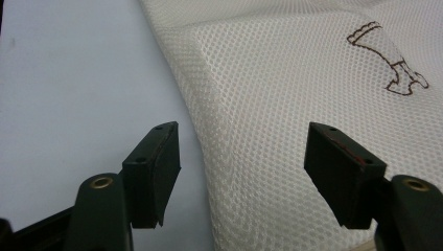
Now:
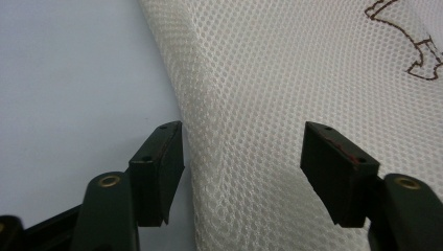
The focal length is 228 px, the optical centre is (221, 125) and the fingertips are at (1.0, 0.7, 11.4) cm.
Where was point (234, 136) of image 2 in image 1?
[241, 146]
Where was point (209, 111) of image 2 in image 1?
[220, 125]
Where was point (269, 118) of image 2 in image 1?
[269, 131]
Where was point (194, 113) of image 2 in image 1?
[207, 127]
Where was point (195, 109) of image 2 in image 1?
[208, 124]
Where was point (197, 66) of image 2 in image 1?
[209, 88]
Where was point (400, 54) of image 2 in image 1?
[379, 74]
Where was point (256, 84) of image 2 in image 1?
[257, 102]
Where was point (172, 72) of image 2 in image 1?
[186, 94]
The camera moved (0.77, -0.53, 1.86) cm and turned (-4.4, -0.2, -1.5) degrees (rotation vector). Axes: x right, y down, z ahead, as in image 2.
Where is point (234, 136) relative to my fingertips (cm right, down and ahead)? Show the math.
In image 1: (241, 146)
Lens distortion: small
Without the rotation = (241, 146) rotated by (4.4, 0.2, 1.5) degrees = (241, 129)
Parallax in x = 241 - 234 = 7 px, too small to triangulate
Depth: about 10.8 cm
Right of the camera = (x - centre x) * depth / focal length = (234 - 221) * 10.8 / 228 = 0.6 cm
Down from the camera = (y - centre y) * depth / focal length = (136 - 125) * 10.8 / 228 = 0.5 cm
Offset = (right, down, depth) - fingertips = (0.6, 0.5, 10.8) - (1.0, 0.7, 11.4) = (-0.4, -0.2, -0.6) cm
Would the fingertips close on that exact spot? yes
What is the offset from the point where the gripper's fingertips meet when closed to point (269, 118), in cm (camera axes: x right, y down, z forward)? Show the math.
In image 1: (269, 131)
Lens distortion: small
Without the rotation = (269, 131) rotated by (4.4, 0.2, 1.5) degrees = (270, 115)
Parallax in y = 115 - 118 = -3 px, too small to triangulate
Depth: about 12.7 cm
Right of the camera = (x - centre x) * depth / focal length = (269 - 221) * 12.7 / 228 = 2.7 cm
Down from the camera = (y - centre y) * depth / focal length = (118 - 125) * 12.7 / 228 = -0.4 cm
Offset = (right, down, depth) - fingertips = (2.7, -0.4, 12.7) - (1.0, 0.7, 11.4) = (1.7, -1.1, 1.3) cm
Would the fingertips close on that exact spot? no
